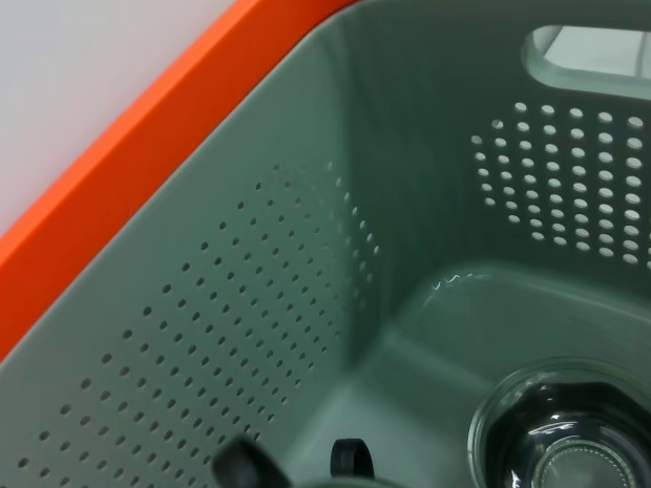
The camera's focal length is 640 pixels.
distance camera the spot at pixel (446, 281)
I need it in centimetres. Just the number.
33.9
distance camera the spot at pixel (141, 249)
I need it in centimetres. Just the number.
20.6
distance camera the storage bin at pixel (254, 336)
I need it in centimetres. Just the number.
26.5
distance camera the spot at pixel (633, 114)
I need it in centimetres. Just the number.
22.0
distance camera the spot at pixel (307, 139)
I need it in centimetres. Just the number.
24.2
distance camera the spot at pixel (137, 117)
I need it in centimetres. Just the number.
19.3
